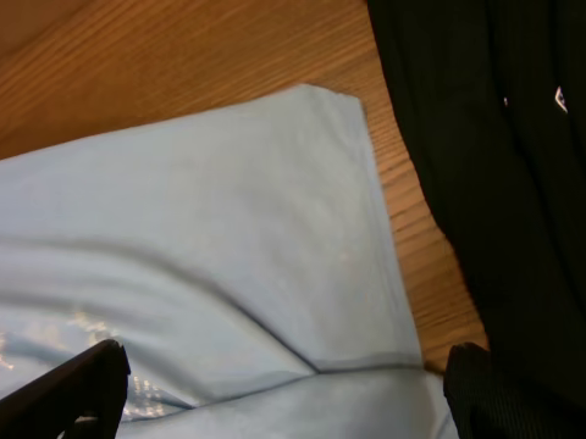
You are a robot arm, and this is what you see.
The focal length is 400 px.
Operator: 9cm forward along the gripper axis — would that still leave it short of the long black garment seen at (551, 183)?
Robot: Yes.
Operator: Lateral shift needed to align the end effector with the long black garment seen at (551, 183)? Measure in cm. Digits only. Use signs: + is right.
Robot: +15.8
